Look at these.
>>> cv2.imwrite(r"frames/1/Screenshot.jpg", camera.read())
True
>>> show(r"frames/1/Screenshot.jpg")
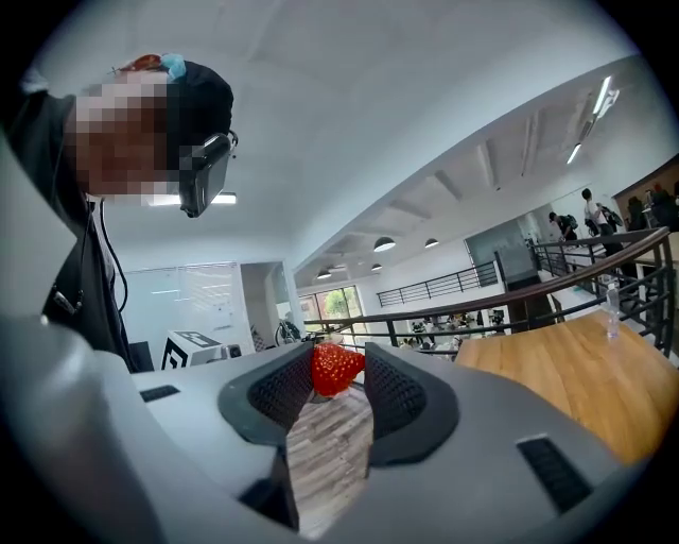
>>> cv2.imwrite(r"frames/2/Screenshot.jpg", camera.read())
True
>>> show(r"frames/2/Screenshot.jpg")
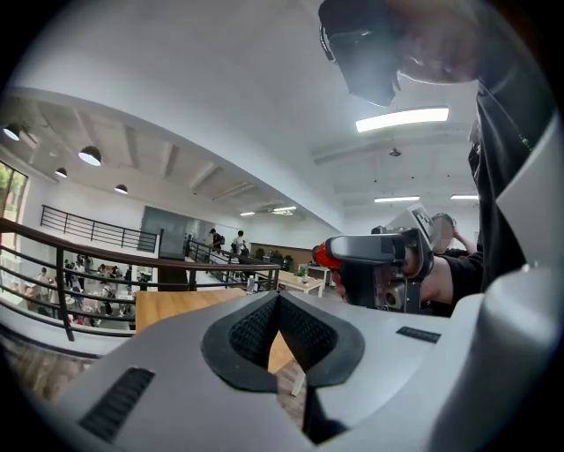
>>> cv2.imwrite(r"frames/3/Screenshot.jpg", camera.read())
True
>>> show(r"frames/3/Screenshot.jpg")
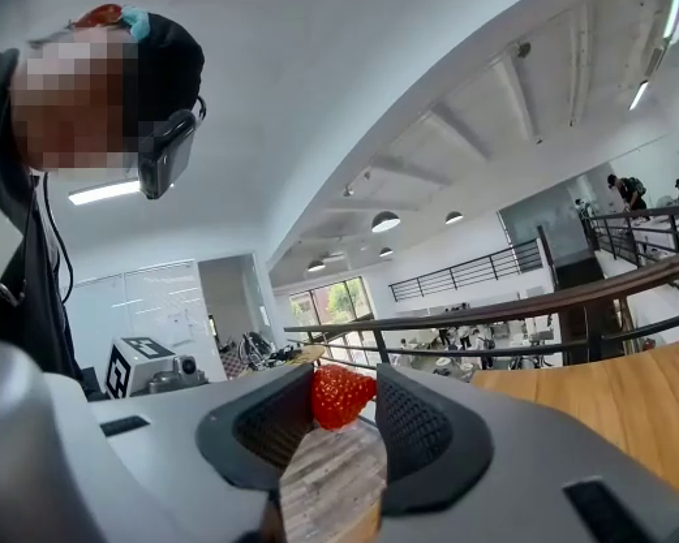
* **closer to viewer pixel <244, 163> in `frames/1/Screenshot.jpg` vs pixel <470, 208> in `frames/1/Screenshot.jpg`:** pixel <244, 163> in `frames/1/Screenshot.jpg`
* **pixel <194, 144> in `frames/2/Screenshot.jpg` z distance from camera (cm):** 109
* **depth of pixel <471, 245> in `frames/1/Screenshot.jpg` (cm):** 512
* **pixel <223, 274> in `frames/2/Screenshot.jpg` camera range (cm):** 342
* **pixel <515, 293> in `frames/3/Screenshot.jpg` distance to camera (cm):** 454
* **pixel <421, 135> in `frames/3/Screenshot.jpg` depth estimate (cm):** 317
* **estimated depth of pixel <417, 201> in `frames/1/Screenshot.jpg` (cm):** 454
